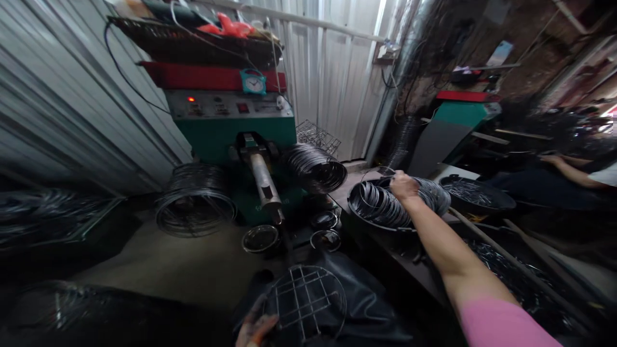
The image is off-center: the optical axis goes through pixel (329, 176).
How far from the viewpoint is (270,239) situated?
899 millimetres

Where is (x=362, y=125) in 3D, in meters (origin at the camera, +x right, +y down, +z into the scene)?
(0.319, -0.669, 1.499)

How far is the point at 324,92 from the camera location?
1.08 metres

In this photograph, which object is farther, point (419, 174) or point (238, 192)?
point (419, 174)

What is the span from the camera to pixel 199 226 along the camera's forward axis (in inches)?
18.53

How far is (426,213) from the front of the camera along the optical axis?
13.38 inches

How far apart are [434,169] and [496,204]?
0.61 metres

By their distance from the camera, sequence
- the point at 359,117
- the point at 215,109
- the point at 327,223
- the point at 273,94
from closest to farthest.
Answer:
the point at 215,109 < the point at 273,94 < the point at 327,223 < the point at 359,117

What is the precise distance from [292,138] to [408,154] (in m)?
1.46

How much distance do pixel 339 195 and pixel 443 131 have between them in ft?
4.19

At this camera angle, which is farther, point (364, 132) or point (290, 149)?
point (364, 132)

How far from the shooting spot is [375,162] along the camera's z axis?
1.99 m

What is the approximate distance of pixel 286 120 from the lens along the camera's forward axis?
56.5 cm

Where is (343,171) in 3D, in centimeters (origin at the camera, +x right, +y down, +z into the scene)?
(4.8, -2.3, 55.9)

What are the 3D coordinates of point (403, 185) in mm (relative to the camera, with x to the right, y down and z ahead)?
(189, 30, 393)

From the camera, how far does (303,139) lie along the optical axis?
746 millimetres

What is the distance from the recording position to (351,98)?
4.038 feet

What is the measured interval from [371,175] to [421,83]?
1625 millimetres

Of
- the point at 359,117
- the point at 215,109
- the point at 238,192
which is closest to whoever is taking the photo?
the point at 215,109

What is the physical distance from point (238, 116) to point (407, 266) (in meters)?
0.88

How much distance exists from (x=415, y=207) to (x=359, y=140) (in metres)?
1.39

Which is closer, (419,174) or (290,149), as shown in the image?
(290,149)

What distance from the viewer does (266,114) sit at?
528mm
